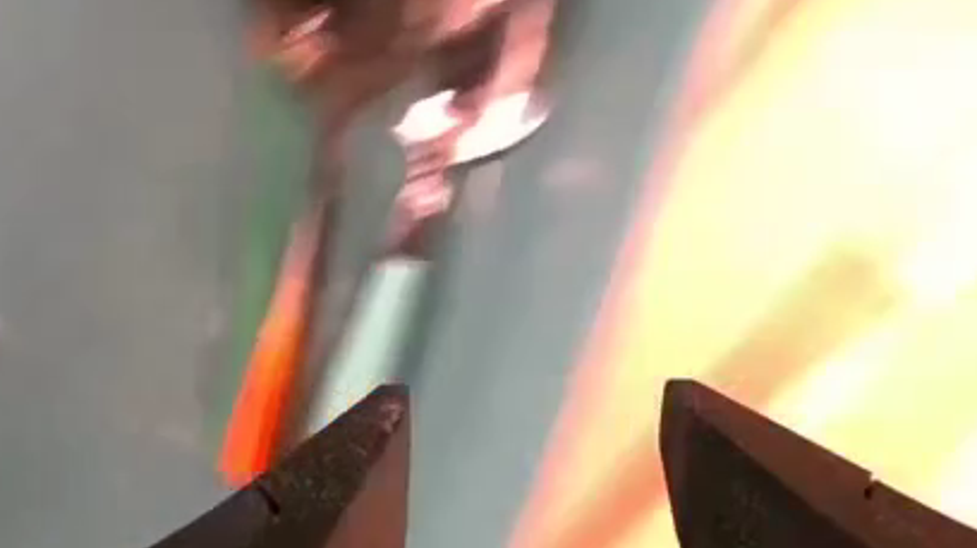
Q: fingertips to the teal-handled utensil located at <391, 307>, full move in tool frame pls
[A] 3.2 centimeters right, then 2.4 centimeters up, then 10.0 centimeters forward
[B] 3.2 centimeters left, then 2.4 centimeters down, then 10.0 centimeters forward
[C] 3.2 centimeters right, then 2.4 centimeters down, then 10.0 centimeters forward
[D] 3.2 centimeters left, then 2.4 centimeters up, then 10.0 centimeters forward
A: [B] 3.2 centimeters left, then 2.4 centimeters down, then 10.0 centimeters forward
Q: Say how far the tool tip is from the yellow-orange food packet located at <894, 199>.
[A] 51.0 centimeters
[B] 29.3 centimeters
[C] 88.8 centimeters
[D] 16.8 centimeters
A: [D] 16.8 centimeters
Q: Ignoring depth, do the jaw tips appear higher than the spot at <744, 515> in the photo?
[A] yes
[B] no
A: [A] yes
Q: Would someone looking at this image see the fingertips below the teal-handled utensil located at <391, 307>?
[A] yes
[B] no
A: [A] yes
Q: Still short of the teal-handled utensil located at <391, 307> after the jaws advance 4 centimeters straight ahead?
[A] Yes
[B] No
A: [A] Yes
